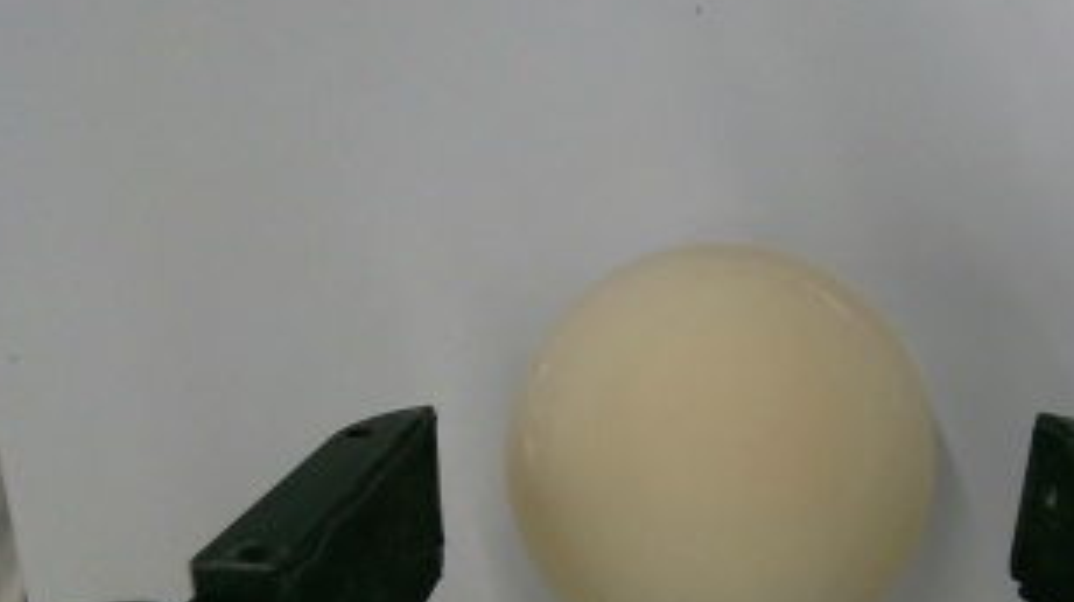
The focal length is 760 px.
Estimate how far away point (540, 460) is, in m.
0.112
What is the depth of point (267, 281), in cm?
15.2
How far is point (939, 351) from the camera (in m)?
0.147
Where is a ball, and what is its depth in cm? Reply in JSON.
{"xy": [718, 453], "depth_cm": 10.9}
